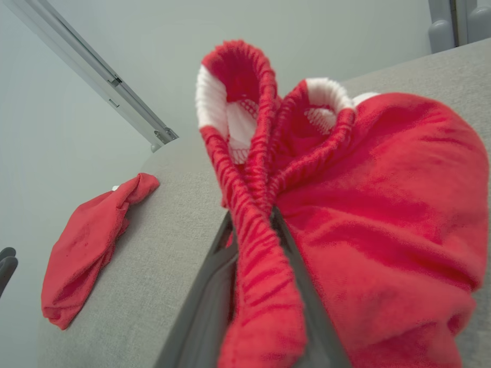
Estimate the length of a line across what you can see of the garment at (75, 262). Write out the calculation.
Actual size ≈ 21.8 cm
Edges: (43, 314), (126, 181)
Apparent size = √((126 − 43)² + (314 − 181)²) = 157 px
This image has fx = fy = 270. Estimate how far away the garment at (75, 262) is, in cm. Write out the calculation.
Distance from the camera = focal length × actual size / apparent size = 270 × 21.8 / 157 = 37.5 cm
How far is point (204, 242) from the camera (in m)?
0.30
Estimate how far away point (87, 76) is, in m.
0.90
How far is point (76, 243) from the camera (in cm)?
39.6
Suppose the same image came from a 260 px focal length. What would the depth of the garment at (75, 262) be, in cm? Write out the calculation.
Distance from the camera = focal length × actual size / apparent size = 260 × 21.8 / 157 = 36.1 cm
